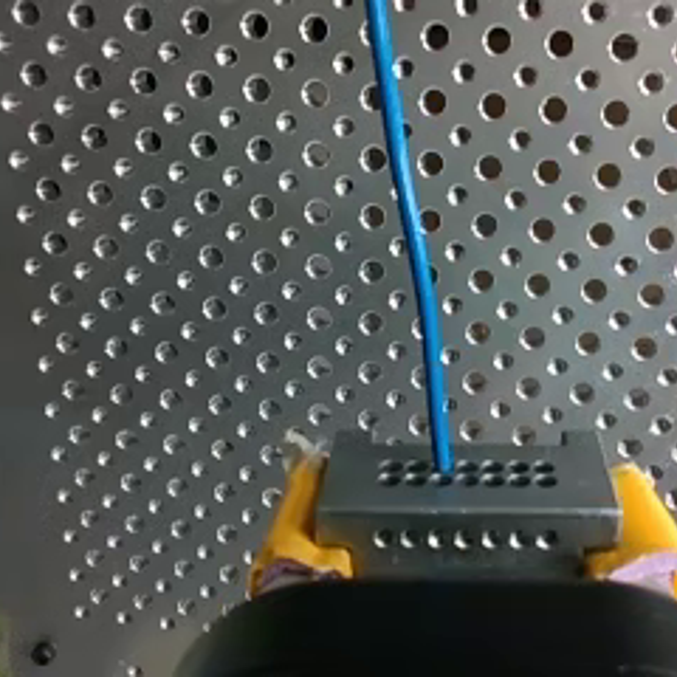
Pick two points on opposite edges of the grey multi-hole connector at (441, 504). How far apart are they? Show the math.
True size ~ 4.3 cm
Endpoints: (320, 504), (616, 504)
Size in the image = 616 - 320 = 296 px
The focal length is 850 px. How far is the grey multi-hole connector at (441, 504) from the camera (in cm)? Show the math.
Distance from the camera = focal length * true size / size in the image = 850 * 4.3 / 296 = 12.3 cm
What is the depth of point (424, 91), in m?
0.282
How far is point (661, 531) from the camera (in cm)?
12.5
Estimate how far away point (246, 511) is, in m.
0.353
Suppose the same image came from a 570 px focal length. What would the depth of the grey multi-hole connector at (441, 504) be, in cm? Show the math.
Distance from the camera = focal length * true size / size in the image = 570 * 4.3 / 296 = 8.3 cm
